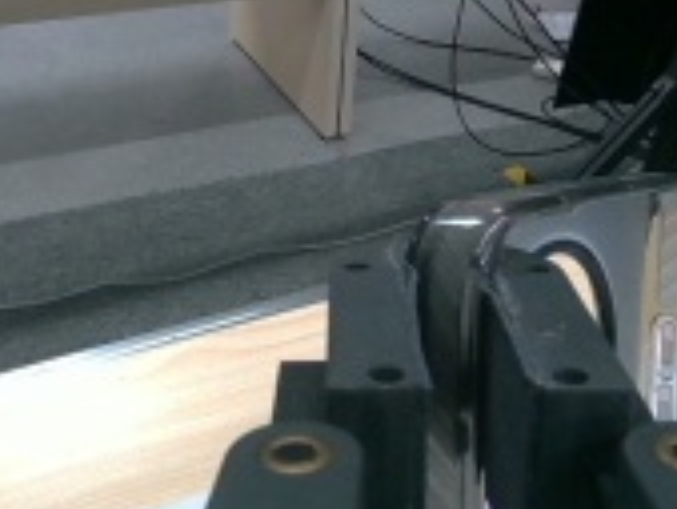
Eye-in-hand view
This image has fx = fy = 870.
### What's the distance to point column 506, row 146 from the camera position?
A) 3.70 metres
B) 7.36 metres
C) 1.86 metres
C

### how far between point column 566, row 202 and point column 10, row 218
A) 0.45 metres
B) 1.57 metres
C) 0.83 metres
B

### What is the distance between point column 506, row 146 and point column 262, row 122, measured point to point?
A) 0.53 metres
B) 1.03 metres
A

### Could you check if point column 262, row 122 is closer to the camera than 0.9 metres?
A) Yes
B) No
B

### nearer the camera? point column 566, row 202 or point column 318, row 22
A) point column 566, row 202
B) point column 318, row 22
A

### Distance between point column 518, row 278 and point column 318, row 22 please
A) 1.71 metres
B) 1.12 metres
A

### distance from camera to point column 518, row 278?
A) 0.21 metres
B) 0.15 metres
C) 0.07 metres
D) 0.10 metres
D

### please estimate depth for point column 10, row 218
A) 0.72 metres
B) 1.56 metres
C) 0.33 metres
B

